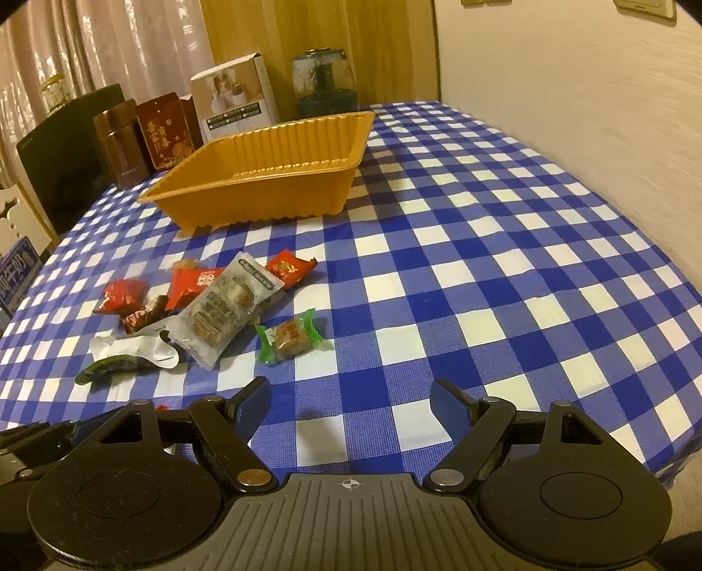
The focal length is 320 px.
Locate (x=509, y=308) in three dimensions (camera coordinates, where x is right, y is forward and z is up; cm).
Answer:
(11.2, 21.4, -0.3)

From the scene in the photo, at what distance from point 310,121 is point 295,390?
1.285 feet

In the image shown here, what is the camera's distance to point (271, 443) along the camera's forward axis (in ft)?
0.56

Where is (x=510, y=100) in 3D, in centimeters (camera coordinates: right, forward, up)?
(27.0, 42.7, 34.2)

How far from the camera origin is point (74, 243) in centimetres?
43.9

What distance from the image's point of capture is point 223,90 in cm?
48.4

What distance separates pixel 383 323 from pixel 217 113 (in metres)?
0.55

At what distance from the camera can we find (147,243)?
37.6 centimetres

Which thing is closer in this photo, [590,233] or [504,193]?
[590,233]

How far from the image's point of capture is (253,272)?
0.777 feet

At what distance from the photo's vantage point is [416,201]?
335 mm

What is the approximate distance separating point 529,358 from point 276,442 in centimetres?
16.0

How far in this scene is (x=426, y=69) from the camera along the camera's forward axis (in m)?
0.62

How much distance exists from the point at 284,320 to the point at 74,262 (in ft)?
1.42

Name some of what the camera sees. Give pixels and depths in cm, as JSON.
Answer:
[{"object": "green candy", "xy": [290, 336], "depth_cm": 20.8}, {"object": "orange tray", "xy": [281, 176], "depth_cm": 28.1}]

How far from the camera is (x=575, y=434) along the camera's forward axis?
0.226 ft

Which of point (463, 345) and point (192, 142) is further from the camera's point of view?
point (192, 142)

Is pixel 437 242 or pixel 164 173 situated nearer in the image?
pixel 437 242
